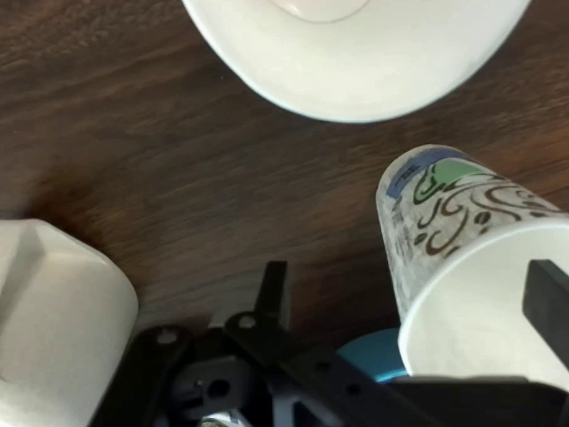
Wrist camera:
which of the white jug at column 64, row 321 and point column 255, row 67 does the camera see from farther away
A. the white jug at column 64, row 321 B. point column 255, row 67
A

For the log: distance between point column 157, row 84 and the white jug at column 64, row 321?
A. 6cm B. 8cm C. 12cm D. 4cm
C

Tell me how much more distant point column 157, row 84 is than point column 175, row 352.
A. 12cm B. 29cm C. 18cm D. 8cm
A

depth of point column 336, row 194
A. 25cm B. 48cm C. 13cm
A

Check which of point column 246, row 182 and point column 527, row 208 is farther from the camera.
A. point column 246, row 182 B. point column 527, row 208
A

